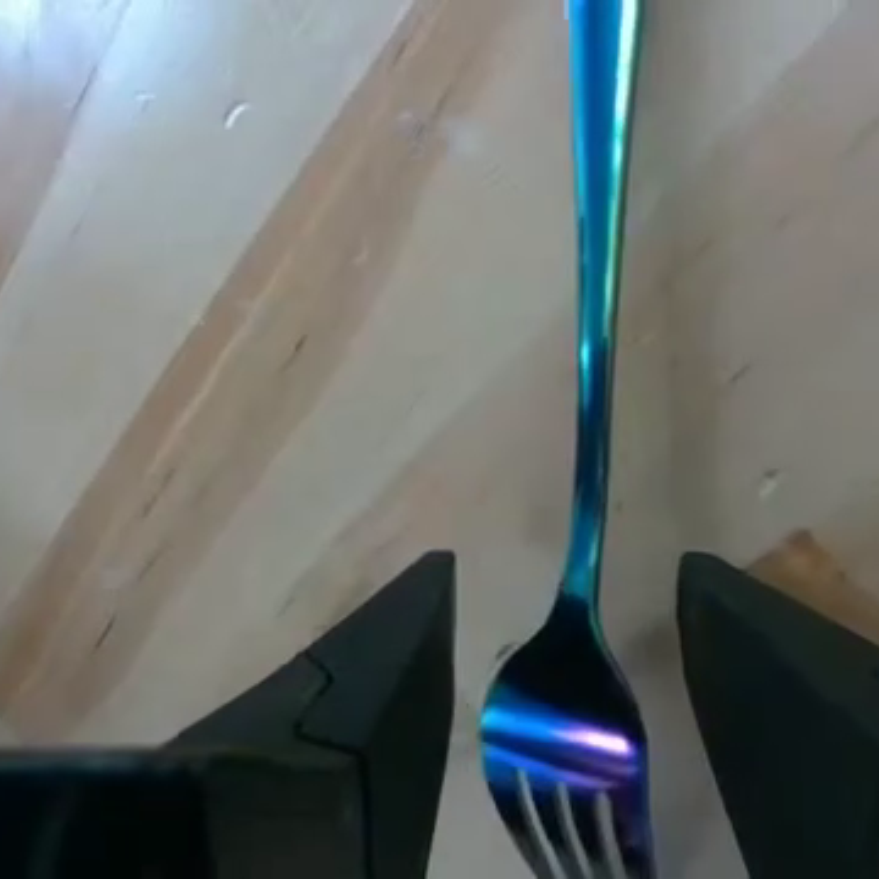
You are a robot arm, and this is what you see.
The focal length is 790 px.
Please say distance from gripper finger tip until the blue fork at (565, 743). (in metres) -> I'd put it at 0.023 metres.
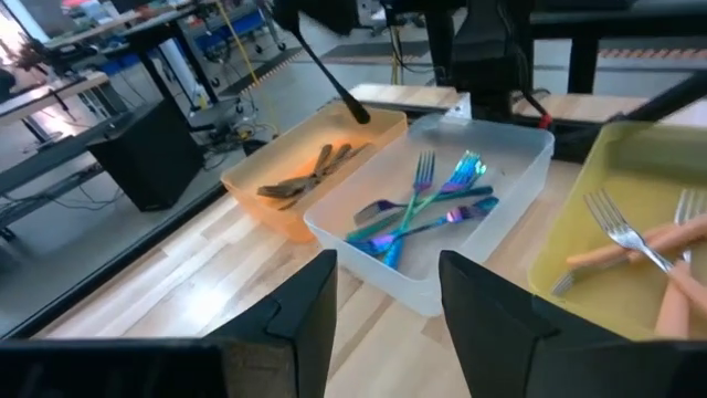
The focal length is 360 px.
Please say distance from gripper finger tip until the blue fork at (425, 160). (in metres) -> I'd put it at 0.439 metres.
